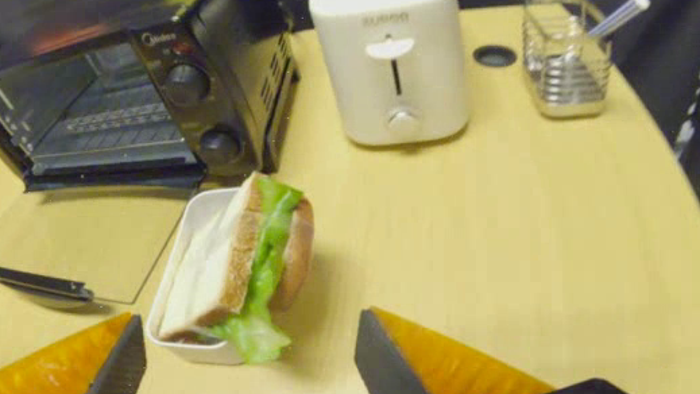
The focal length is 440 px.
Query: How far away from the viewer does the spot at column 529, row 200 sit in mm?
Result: 315
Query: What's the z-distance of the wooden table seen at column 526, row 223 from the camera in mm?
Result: 303
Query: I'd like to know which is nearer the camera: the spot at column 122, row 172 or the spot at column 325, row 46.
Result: spot at column 325, row 46
